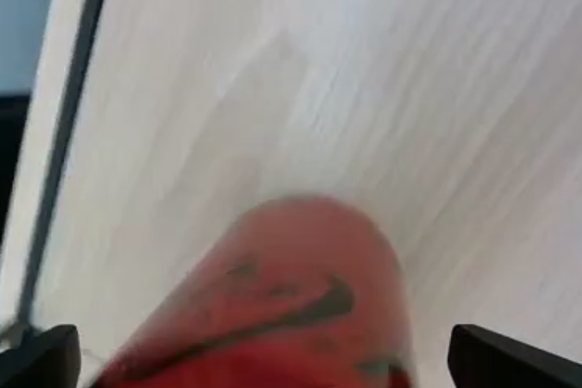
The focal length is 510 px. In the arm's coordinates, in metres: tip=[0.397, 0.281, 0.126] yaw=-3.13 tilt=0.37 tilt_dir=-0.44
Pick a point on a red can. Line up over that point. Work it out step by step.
Red can: pixel (245, 371)
Where the gripper would land: (265, 348)
Gap right in the picture ≈ 0.005 m, after correcting for the viewing angle (in raw pixels, the point is left of the landing spot)
Gap up in the picture ≈ 0.008 m, after correcting for the viewing angle (in raw pixels, the point is below the landing spot)
Picture right, in the arm's axes = (cos(yaw), sin(yaw)) = (cos(-3.13), sin(-3.13)) = (-1.000, -0.012)
Picture up, in the arm's axes = (-sin(yaw), cos(yaw)) = (0.012, -1.000)
Move = gap right × picture right + gap up × picture up = 0.005 × (-1.000, -0.012) + 0.008 × (0.012, -1.000) = (-0.005, -0.008) m
Goal = tip + move = (0.397, 0.281) + (-0.005, -0.008) = (0.392, 0.273) m
Length of the move = √((-0.005)² + (-0.008)²) = 0.009 m
Lined up to begin with (within 0.02 m)? 0.009 < 0.02, so yes
